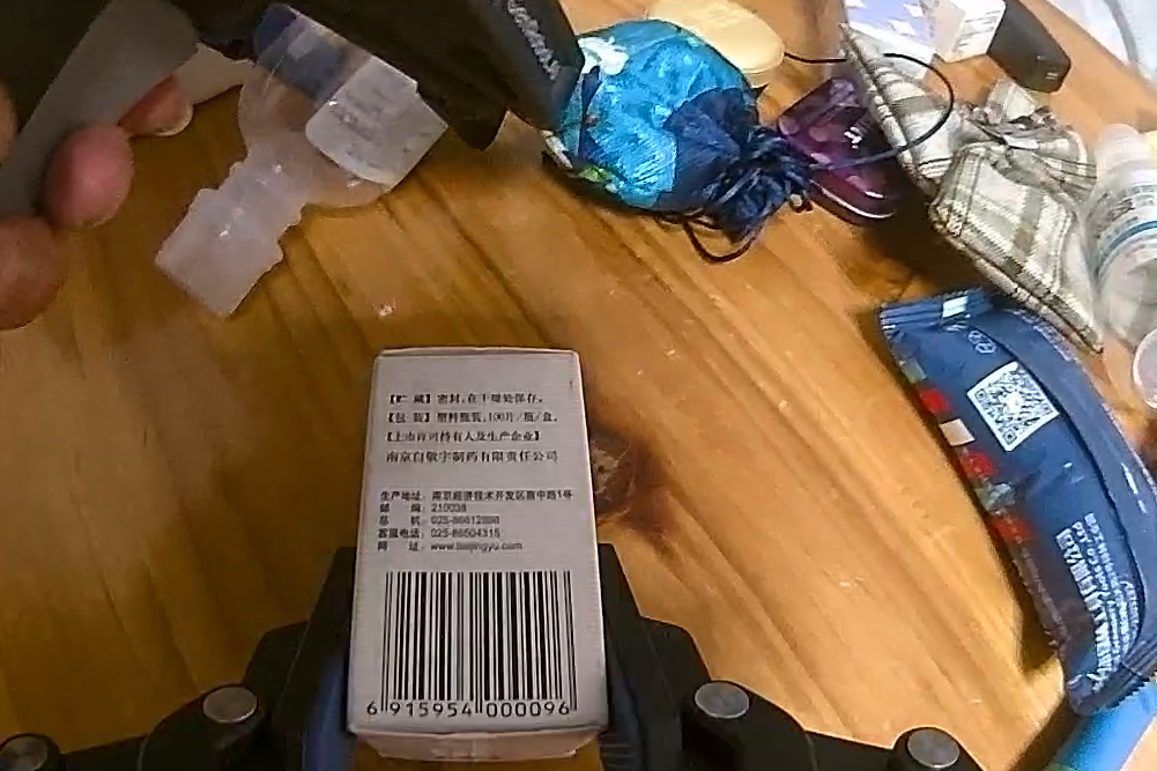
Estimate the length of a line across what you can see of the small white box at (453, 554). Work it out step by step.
Physical size ≈ 3.3 cm
Edges: (356, 554), (596, 554)
Size in pixels = 596 - 356 = 240 px
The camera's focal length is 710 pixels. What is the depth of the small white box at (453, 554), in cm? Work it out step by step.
Distance from the camera = focal length × physical size / size in pixels = 710 × 3.3 / 240 = 9.8 cm
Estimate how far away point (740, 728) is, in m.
0.07
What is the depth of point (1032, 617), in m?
0.13
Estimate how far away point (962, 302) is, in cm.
15.5
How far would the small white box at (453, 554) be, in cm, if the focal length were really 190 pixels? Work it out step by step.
Distance from the camera = focal length × physical size / size in pixels = 190 × 3.3 / 240 = 2.6 cm
